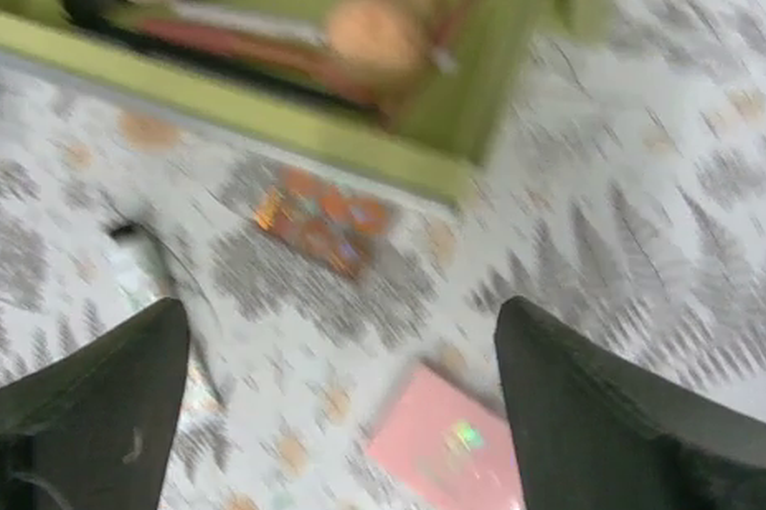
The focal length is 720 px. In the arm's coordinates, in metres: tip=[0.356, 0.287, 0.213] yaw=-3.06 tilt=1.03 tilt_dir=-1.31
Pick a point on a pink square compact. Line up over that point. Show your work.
Pink square compact: at (443, 441)
Where the gripper would land: (466, 316)
Gap right in the image ≈ -0.011 m
Gap up in the image ≈ -0.057 m
Image right, in the arm's axes = (cos(yaw), sin(yaw)) = (cos(-3.06), sin(-3.06)) = (-0.997, -0.082)
Image up, in the arm's axes = (-sin(yaw), cos(yaw)) = (0.082, -0.997)
Move = gap right × image right + gap up × image up = -0.011 × (-0.997, -0.082) + (-0.057) × (0.082, -0.997) = (0.006, 0.058) m
New position = tip + move = (0.356, 0.287) + (0.006, 0.058) = (0.362, 0.345) m
Length of the move = √(0.006² + 0.058²) = 0.058 m
Lined up before moving (within 0.02 m)? 0.058 ≥ 0.02, so no
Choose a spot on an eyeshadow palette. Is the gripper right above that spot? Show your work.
Eyeshadow palette: at (326, 221)
Where the gripper would land: (466, 316)
Gap right in the image ≈ -0.069 m
Gap up in the image ≈ 0.049 m
Image right, in the arm's axes = (cos(yaw), sin(yaw)) = (cos(-3.06), sin(-3.06)) = (-0.997, -0.082)
Image up, in the arm's axes = (-sin(yaw), cos(yaw)) = (0.082, -0.997)
Move = gap right × image right + gap up × image up = -0.069 × (-0.997, -0.082) + 0.049 × (0.082, -0.997) = (0.073, -0.043) m
New position = tip + move = (0.356, 0.287) + (0.073, -0.043) = (0.429, 0.244) m
Length of the move = √(0.073² + (-0.043)²) = 0.085 m
Lined up (within 0.02 m)? 0.085 ≥ 0.02, so no
